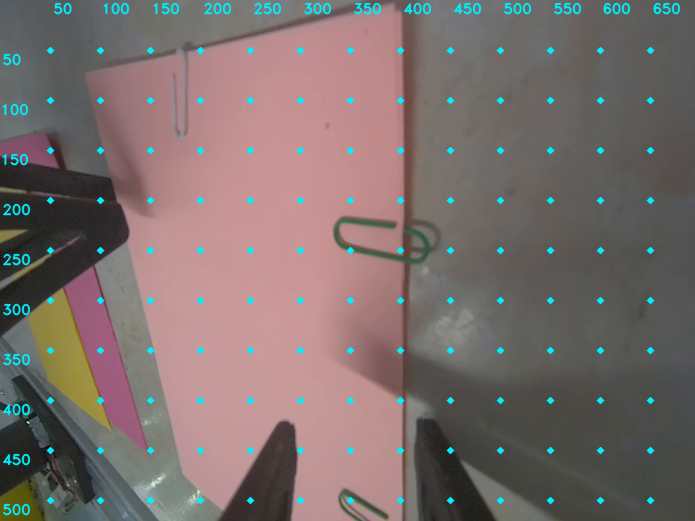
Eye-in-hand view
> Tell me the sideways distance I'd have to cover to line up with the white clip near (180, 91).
5.9 cm left
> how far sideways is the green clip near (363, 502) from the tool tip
0.1 cm right
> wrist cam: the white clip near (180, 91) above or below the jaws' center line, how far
7.2 cm up
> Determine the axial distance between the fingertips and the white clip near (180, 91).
Around 6.0 cm
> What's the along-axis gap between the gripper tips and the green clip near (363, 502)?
Around 0.6 cm
